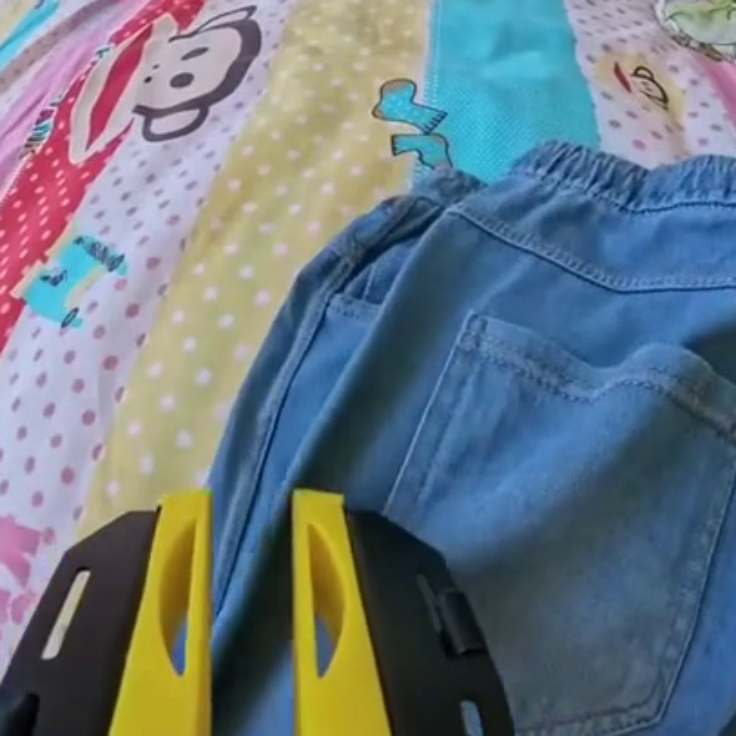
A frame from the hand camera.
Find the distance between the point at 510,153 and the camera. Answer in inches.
Estimated at 10.2 in.

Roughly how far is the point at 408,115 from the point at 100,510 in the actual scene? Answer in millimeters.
~260 mm

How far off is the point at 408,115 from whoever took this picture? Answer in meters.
It's about 0.280 m away.

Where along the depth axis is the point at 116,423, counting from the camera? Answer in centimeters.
About 20.5 cm from the camera.

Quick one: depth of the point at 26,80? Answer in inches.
Approximately 17.1 in.

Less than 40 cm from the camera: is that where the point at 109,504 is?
Yep

